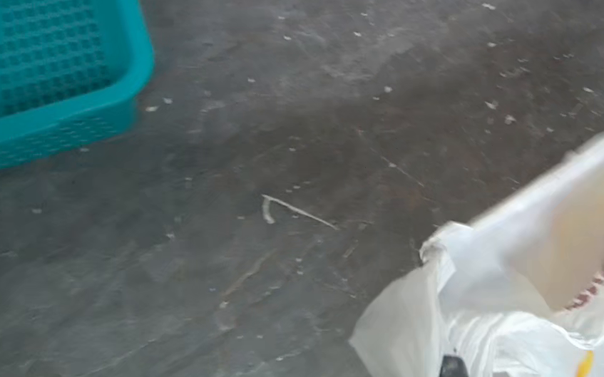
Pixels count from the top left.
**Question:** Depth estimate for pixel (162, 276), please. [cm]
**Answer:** about 43.0 centimetres

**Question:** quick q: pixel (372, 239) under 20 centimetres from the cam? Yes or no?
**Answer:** no

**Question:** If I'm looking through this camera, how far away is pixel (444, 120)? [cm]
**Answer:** about 46.9 centimetres

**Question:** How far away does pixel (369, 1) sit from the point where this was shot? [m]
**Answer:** about 0.517 metres

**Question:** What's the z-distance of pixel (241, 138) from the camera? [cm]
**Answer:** about 46.6 centimetres

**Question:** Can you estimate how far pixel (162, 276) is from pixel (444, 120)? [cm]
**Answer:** about 27.9 centimetres

